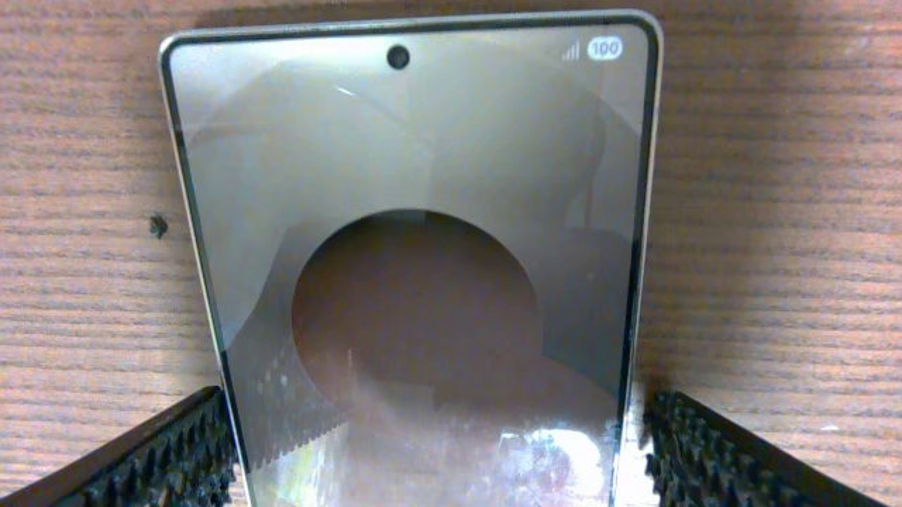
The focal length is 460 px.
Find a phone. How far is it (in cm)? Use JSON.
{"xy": [415, 152], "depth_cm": 7.5}
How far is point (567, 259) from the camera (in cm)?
8.0
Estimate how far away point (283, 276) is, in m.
0.08
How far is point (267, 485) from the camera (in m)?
0.10
